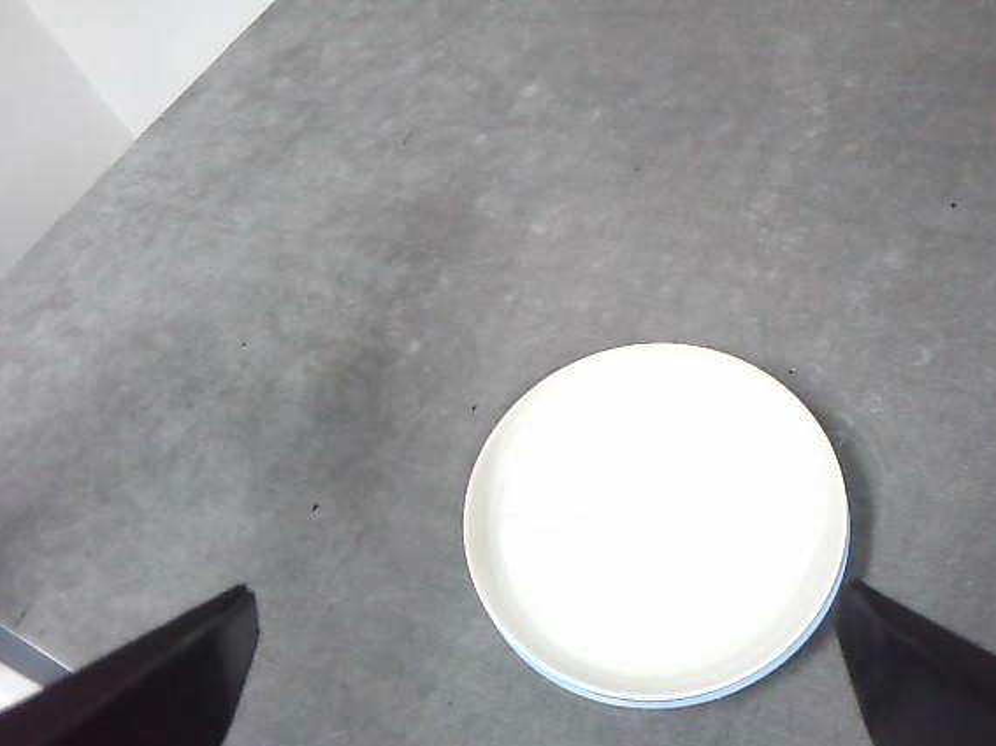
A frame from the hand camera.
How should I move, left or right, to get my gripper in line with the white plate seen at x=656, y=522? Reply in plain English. Right.
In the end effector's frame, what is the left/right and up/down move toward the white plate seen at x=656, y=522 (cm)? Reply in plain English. Move 6.1 centimetres right and 14.2 centimetres down.
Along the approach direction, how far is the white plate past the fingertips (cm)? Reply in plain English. I'd say 28.7 centimetres.
